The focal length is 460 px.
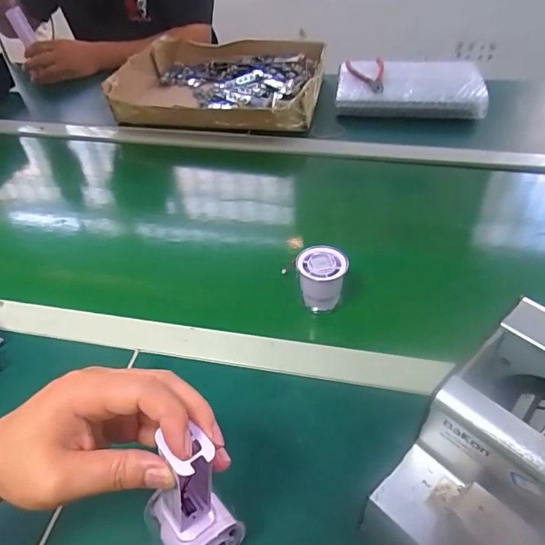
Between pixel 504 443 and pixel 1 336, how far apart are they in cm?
51.6

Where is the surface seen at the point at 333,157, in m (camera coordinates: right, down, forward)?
(0.106, -0.202, 0.806)

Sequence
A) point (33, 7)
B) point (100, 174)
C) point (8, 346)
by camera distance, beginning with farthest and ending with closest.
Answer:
1. point (100, 174)
2. point (33, 7)
3. point (8, 346)

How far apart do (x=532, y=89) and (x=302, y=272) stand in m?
0.759

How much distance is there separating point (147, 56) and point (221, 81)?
18.1cm

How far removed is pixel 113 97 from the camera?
2.852ft

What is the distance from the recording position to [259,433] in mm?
434

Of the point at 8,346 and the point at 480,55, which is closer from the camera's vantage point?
the point at 8,346

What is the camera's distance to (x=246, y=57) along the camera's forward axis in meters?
1.004

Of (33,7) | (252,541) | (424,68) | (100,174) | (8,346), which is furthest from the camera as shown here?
(100,174)

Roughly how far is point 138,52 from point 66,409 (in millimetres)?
936

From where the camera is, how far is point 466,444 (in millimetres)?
291

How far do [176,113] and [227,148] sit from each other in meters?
0.115

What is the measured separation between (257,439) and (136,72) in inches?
33.46

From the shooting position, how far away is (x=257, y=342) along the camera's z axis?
0.503 meters

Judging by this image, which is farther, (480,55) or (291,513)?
(480,55)

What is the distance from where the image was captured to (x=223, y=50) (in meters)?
1.029

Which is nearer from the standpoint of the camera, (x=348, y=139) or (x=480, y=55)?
(x=348, y=139)

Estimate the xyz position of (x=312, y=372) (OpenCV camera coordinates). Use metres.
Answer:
(0.042, 0.104, 0.477)

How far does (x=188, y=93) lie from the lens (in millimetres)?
990

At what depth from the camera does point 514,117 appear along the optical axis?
0.860 m

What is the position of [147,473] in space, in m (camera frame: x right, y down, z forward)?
(-0.074, 0.119, 0.272)

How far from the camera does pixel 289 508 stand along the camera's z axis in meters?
0.385
